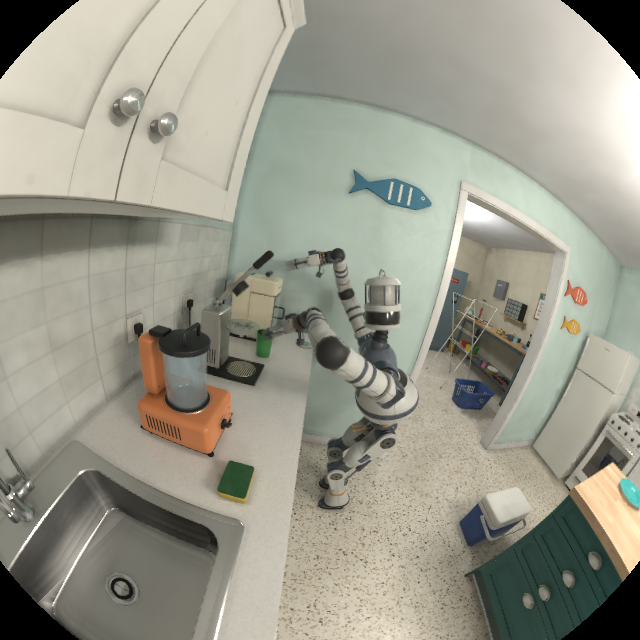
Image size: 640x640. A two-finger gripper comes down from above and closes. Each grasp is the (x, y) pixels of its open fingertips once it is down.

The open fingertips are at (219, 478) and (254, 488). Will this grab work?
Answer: Yes

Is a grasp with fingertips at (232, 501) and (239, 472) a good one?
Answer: No

